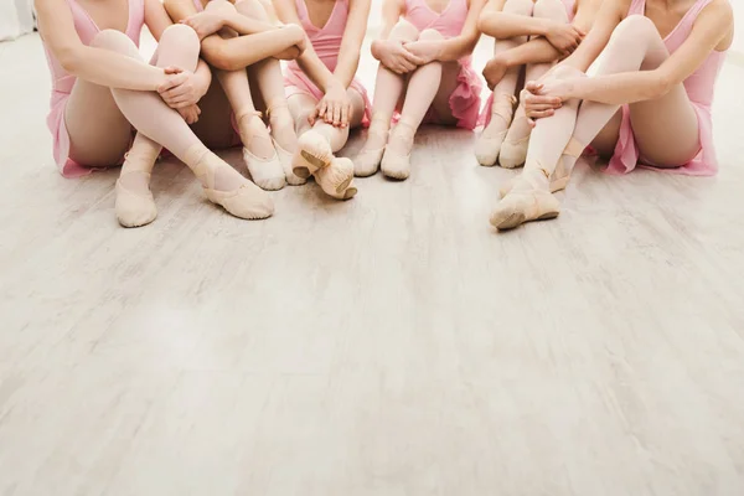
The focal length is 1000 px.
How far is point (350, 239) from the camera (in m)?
2.242
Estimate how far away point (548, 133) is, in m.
2.412
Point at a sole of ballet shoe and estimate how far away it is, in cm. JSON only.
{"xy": [521, 216], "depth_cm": 226.4}
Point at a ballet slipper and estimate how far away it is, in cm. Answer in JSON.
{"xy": [233, 199], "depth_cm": 234.9}
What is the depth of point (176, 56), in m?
2.448
